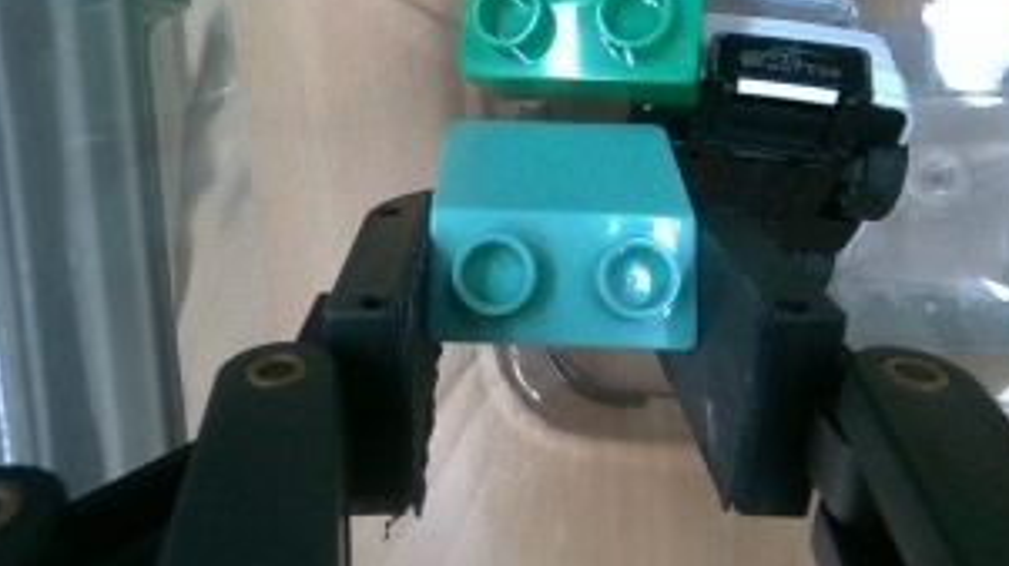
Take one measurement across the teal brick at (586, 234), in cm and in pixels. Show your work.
True size ≈ 3.3 cm
Endpoints: (430, 234), (695, 234)
Size in the image = 695 - 430 = 265 px
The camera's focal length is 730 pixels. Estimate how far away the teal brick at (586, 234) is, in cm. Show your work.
Distance from the camera = focal length · true size / size in the image = 730 · 3.3 / 265 = 9.1 cm
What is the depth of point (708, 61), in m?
0.11
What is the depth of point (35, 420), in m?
0.07
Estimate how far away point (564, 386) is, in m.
0.18
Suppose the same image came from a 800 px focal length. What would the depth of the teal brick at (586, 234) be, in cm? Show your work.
Distance from the camera = focal length · true size / size in the image = 800 · 3.3 / 265 = 10.0 cm
